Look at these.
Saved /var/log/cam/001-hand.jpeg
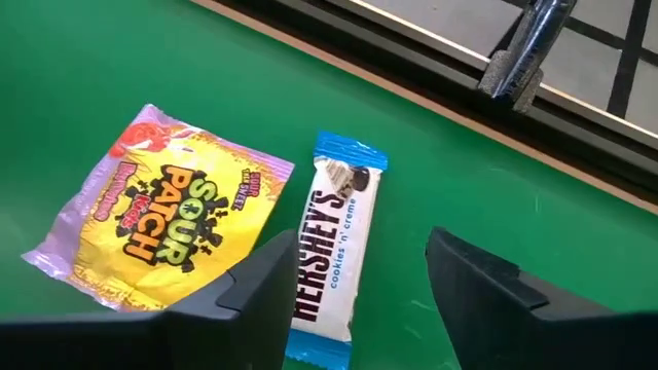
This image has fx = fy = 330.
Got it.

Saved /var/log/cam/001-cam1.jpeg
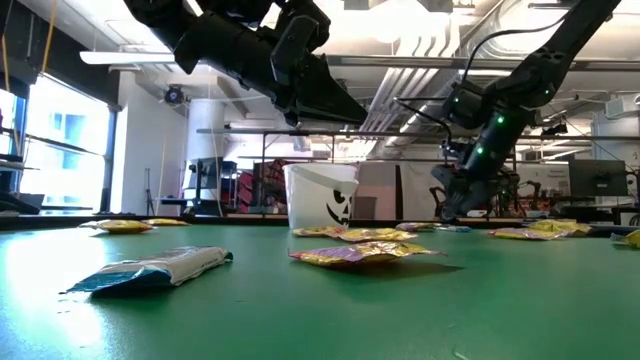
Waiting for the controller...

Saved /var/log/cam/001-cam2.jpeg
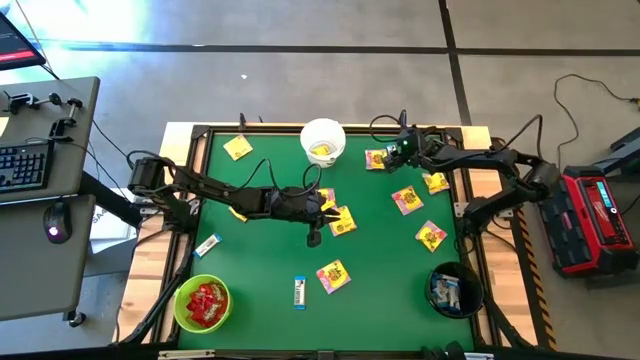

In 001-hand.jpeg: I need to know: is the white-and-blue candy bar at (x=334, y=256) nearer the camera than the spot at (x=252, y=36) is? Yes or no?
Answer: yes
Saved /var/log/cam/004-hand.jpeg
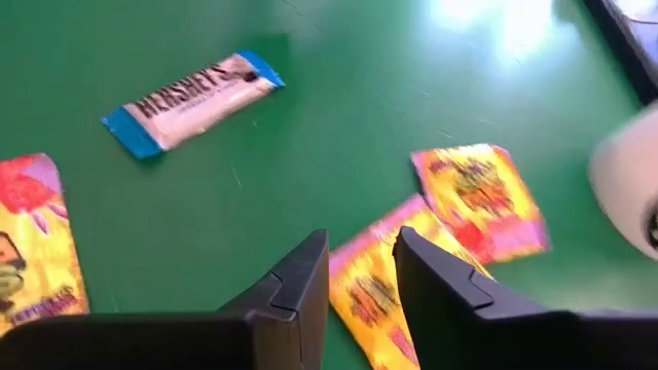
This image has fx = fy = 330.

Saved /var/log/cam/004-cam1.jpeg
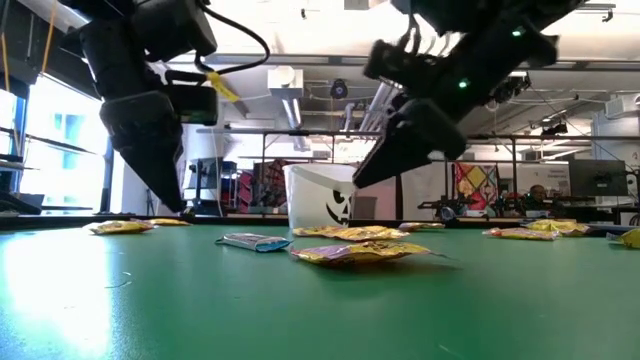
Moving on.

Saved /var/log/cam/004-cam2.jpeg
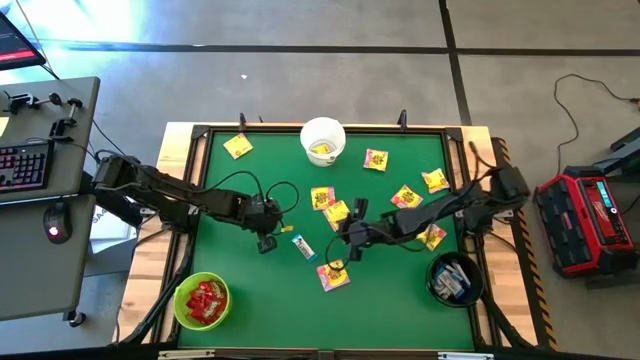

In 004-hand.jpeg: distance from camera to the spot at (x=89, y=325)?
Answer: 0.034 metres
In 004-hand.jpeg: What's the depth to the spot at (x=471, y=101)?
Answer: 0.260 metres
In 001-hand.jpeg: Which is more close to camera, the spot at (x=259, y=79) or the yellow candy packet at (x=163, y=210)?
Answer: the yellow candy packet at (x=163, y=210)
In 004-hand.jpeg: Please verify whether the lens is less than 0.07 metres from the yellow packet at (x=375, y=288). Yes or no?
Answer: no
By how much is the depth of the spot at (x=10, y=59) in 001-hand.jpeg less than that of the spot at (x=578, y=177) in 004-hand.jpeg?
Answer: 0.102 metres
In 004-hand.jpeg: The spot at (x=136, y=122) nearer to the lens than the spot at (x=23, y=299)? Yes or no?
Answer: no
